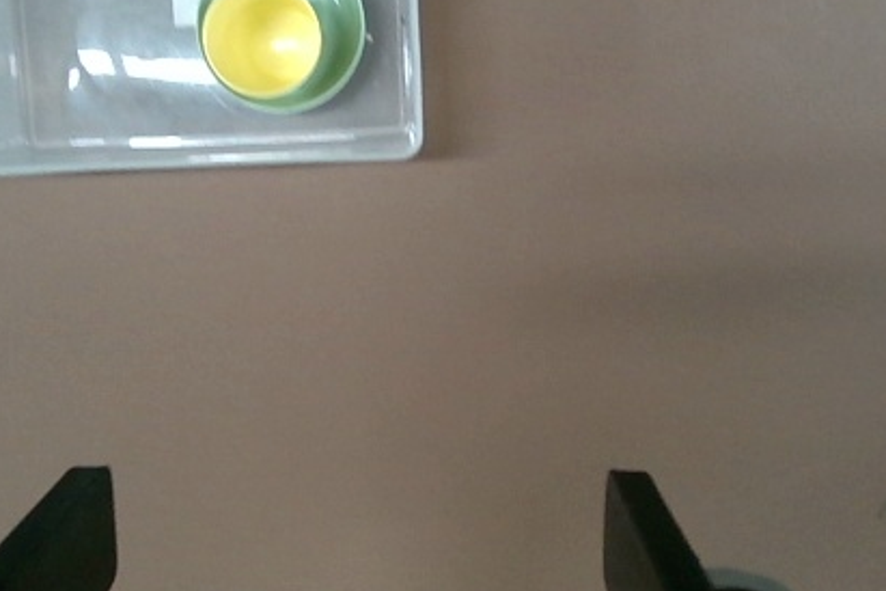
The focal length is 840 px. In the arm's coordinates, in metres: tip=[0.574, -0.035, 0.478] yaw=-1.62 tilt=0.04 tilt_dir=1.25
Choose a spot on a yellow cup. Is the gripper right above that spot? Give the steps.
Yellow cup: at (264, 35)
Spot straight below the gripper: (423, 237)
Gap right in the picture ≈ -0.101 m
Gap up in the picture ≈ 0.146 m
Picture right, in the arm's axes = (cos(yaw), sin(yaw)) = (cos(-1.62), sin(-1.62)) = (-0.049, -0.999)
Picture up, in the arm's axes = (-sin(yaw), cos(yaw)) = (0.999, -0.049)
Move = gap right × picture right + gap up × picture up = -0.101 × (-0.049, -0.999) + 0.146 × (0.999, -0.049) = (0.151, 0.094) m
Target = tip + move = (0.574, -0.035) + (0.151, 0.094) = (0.725, 0.059) m
Distance to move = √(0.151² + 0.094²) = 0.178 m
Lined up (within 0.02 m)? 0.178 ≥ 0.02, so no
